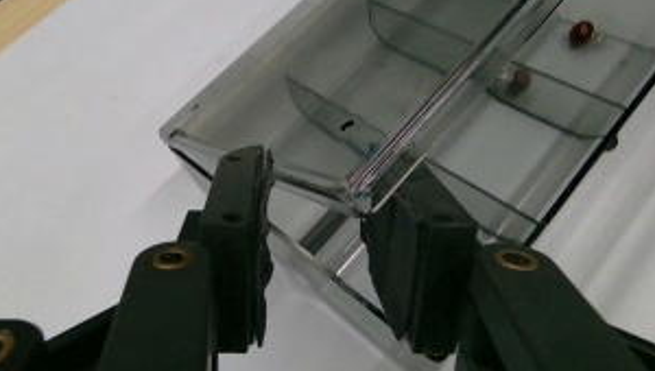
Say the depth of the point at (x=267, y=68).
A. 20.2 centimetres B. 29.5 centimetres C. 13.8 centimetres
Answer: A
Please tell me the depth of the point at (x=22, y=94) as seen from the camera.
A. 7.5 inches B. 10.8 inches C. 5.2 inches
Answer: B
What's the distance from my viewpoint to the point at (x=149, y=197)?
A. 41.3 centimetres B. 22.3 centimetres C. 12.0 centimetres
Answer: B
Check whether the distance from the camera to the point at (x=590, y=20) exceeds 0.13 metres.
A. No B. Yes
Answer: B
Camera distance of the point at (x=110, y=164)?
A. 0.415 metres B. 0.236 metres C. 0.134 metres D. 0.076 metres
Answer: B
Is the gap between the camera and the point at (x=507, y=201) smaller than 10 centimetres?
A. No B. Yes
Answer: A
